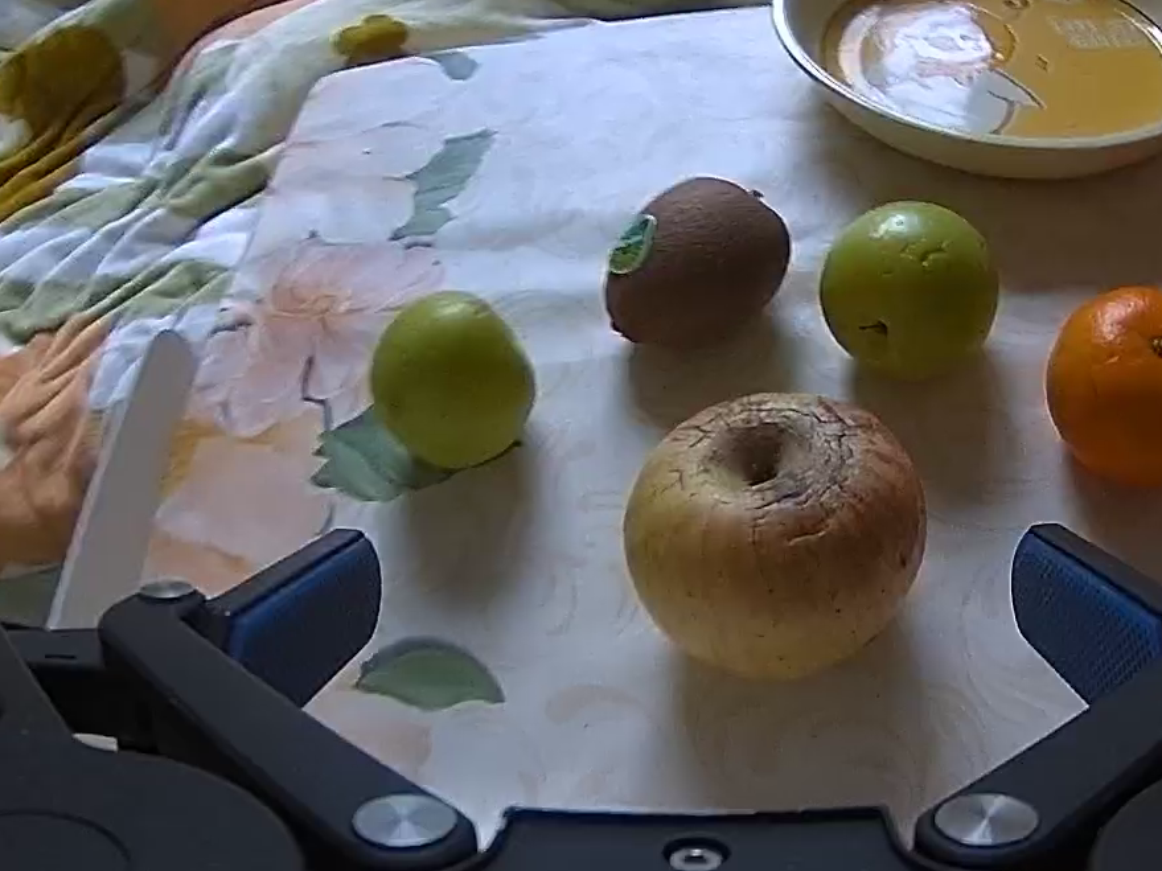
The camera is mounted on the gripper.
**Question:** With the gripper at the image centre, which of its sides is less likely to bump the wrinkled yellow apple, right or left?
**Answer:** Left

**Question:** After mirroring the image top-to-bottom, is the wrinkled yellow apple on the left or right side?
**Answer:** Right

